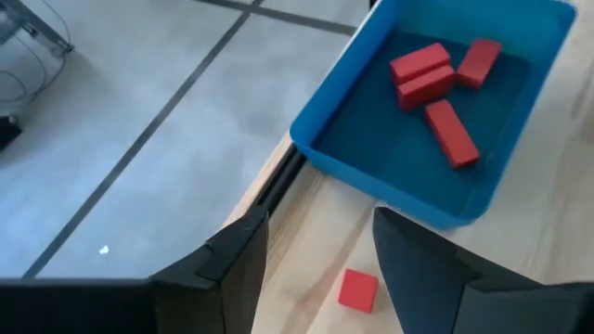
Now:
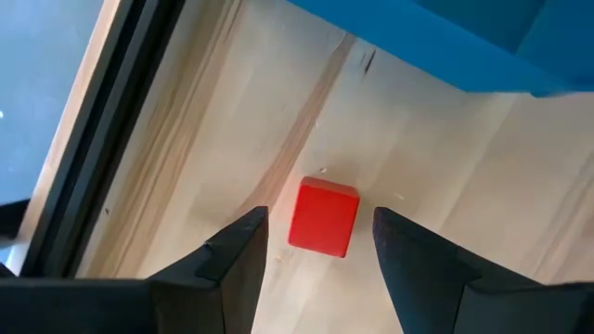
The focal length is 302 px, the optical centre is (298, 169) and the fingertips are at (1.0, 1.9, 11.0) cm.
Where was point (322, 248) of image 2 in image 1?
[357, 306]
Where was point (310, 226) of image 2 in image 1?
[350, 293]
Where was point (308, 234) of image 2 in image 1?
[349, 297]
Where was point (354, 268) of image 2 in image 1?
[378, 323]
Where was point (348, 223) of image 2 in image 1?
[371, 291]
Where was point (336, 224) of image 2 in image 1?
[365, 292]
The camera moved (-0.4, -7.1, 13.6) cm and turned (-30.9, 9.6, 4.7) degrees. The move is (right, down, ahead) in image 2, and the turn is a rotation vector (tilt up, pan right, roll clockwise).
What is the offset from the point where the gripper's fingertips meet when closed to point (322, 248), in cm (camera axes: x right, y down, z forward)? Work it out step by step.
Match in image 1: (357, 306)
Lens distortion: small
Without the rotation = (357, 306) rotated by (30.9, -9.6, -4.7) degrees = (305, 131)
Parallax in y = 131 - 248 = -117 px
Pixels from centre = 131 - 169 = -38 px
Depth = (focal length * move down - pixels from centre * move ahead) / parallax = (302 * (-7.1) - (-38) * 13.6) / (-117) = (-2144.2 - (-516.8)) / (-117) = -1627.4 / (-117) = 13.9 cm
Right of the camera = (x - centre x) * depth / focal length = (322 - 298) * 13.9 / 302 = 1.1 cm
Down from the camera = (y - centre y) * depth / focal length = (248 - 169) * 13.9 / 302 = 3.6 cm
Offset = (right, down, depth) - fingertips = (1.1, 3.6, 13.9) - (1.0, 1.9, 11.0) = (0.1, 1.7, 2.9) cm
Between the fingers? no
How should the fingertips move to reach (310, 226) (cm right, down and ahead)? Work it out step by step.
Match in image 1: (350, 293)
Lens distortion: small
Without the rotation = (350, 293) rotated by (30.9, -9.6, -4.7) degrees = (299, 120)
Parallax in y = 120 - 226 = -106 px
Pixels from centre = 120 - 169 = -49 px
Depth = (focal length * move down - pixels from centre * move ahead) / parallax = (302 * (-7.1) - (-49) * 13.6) / (-106) = (-2144.2 - (-666.4)) / (-106) = -1477.8 / (-106) = 13.9 cm
Right of the camera = (x - centre x) * depth / focal length = (310 - 298) * 13.9 / 302 = 0.6 cm
Down from the camera = (y - centre y) * depth / focal length = (226 - 169) * 13.9 / 302 = 2.6 cm
Offset = (right, down, depth) - fingertips = (0.6, 2.6, 13.9) - (1.0, 1.9, 11.0) = (-0.4, 0.7, 2.9) cm
Between the fingers? no
